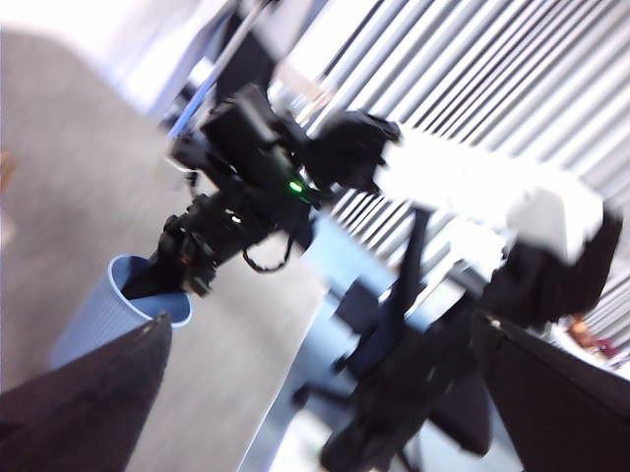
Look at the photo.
Prompt: Q: lateral offset of the blue cup at (105, 317) from the end effector's fingertips. Answer in inches.
Response: Left 7.1 in

Prompt: What distance along the pointing axis separates the jaws from the blue cup at (105, 317) in inches?
Response: 8.4 in

